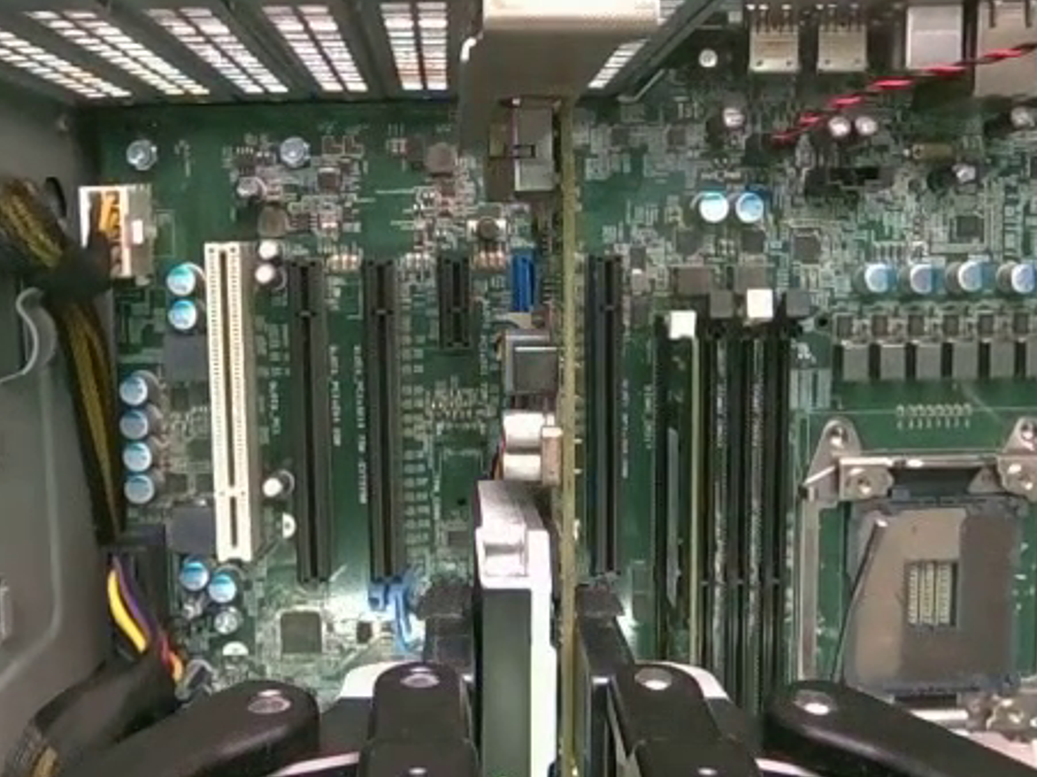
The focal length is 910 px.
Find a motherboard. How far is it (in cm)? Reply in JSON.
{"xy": [334, 187], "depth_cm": 24.9}
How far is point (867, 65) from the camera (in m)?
0.242
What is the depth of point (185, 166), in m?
0.248
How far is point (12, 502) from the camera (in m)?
0.209
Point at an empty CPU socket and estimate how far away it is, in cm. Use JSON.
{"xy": [930, 587], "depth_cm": 26.1}
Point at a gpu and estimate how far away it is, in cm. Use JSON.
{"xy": [513, 578], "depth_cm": 13.5}
